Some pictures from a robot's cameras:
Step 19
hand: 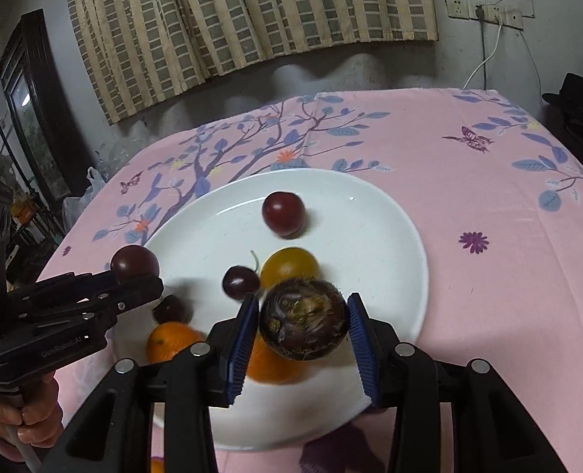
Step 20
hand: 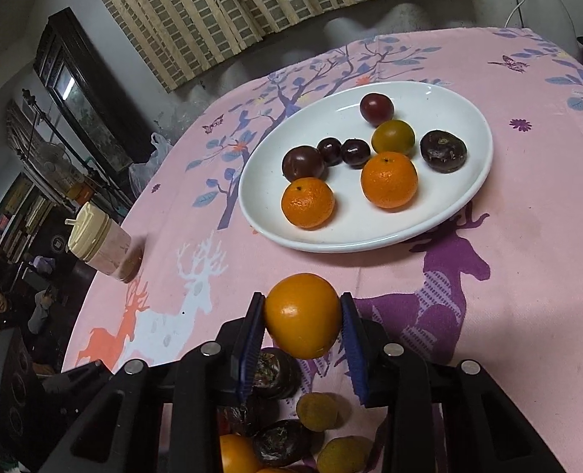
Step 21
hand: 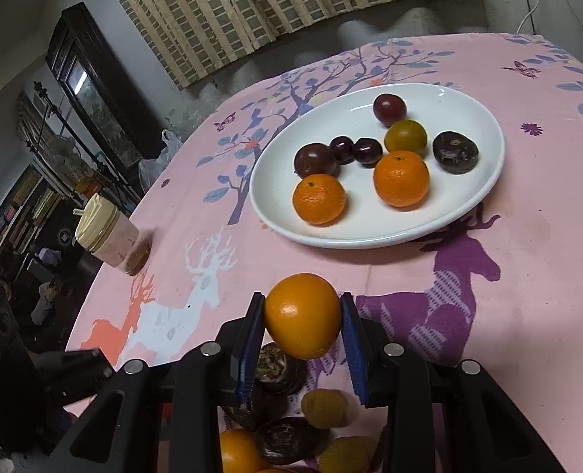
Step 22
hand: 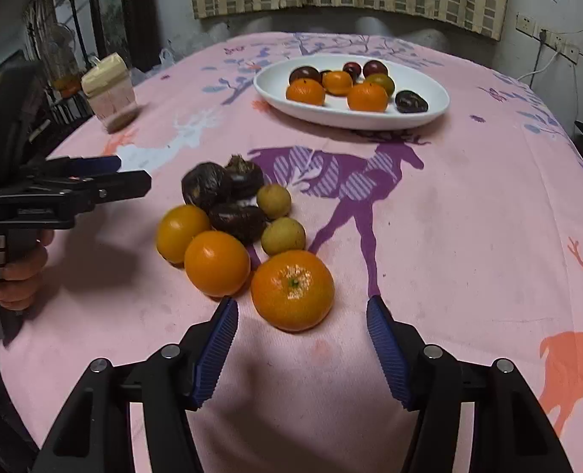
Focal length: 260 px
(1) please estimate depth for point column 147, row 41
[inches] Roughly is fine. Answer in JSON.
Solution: {"estimate_in": 43}
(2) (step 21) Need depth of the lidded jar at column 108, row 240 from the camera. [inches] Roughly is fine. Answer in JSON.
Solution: {"estimate_in": 12}
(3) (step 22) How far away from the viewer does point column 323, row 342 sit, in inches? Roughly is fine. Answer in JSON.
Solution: {"estimate_in": 5}
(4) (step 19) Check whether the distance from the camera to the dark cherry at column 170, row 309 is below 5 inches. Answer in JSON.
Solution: {"estimate": false}
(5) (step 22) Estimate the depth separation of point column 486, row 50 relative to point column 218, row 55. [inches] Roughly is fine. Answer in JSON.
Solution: {"estimate_in": 5}
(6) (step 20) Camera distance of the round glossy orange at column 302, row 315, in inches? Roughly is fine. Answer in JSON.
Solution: {"estimate_in": 4}
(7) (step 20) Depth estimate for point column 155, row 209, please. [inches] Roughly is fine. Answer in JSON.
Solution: {"estimate_in": 17}
